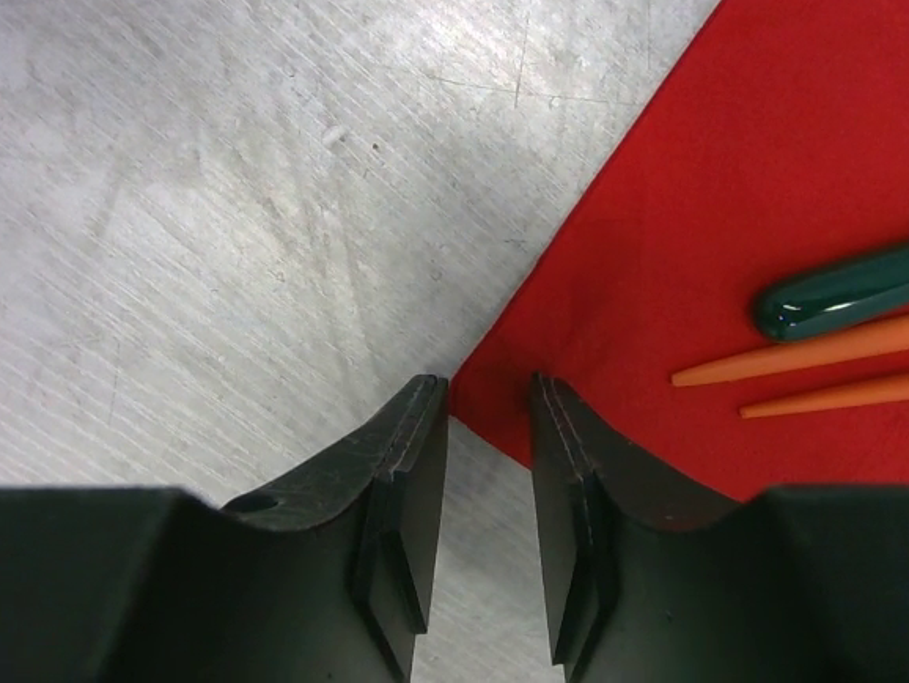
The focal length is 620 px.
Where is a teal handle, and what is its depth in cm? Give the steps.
Position in the image: (886, 287)
Endpoints: (869, 254), (886, 311)
Span in the image = √((886 - 869)² + (311 - 254)²) = 59 px
Real span ≈ 1.3 cm
Distance = focal length × real span / span in the image = 620 × 1.3 / 59 = 13.7 cm
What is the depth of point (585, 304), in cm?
14.6
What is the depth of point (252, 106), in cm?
13.5
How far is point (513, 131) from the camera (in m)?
0.137
